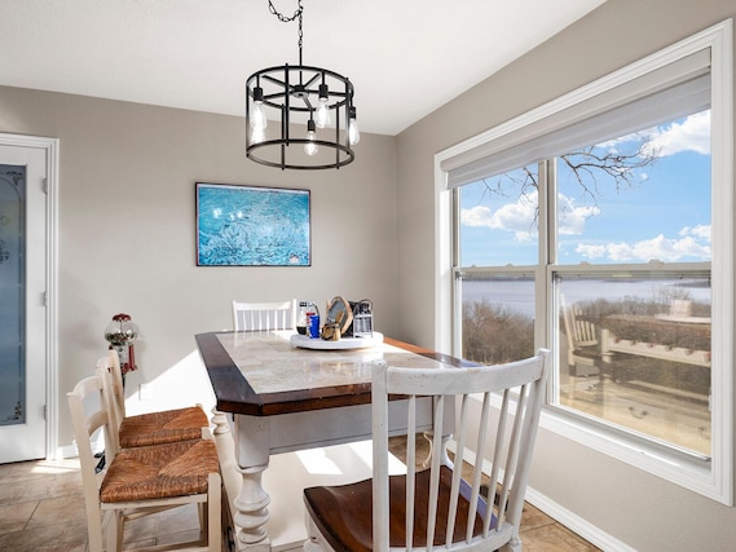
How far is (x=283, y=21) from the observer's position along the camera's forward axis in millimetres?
2298

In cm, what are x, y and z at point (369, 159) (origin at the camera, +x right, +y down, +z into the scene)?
(1, -102, 405)

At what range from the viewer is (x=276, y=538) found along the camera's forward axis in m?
1.57

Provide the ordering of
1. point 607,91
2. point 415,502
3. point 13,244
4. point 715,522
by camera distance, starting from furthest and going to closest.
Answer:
point 13,244, point 607,91, point 715,522, point 415,502

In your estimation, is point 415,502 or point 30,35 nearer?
point 415,502

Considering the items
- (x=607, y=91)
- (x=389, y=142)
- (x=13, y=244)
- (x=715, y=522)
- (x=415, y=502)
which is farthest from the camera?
(x=389, y=142)

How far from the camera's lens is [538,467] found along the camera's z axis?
2505 mm

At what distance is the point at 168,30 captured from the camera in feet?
7.82

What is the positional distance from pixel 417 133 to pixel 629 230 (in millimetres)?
2034

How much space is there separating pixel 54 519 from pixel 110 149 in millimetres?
2352

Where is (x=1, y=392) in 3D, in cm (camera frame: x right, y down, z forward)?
(-246, 78, 310)

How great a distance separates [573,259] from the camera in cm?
246

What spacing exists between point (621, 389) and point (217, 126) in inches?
126

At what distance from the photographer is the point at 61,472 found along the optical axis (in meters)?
2.96

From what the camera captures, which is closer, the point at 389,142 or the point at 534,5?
the point at 534,5

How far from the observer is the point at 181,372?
345 cm

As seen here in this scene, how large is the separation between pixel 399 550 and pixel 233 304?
219 centimetres

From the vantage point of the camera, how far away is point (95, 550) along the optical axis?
1498 millimetres

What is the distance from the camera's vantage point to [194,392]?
349cm

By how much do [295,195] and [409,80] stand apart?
4.25 ft

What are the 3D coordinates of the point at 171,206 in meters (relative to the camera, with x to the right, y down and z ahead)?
(-1.46, -0.52, 3.44)

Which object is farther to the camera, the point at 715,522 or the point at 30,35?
the point at 30,35

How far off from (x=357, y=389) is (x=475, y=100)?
2.35m
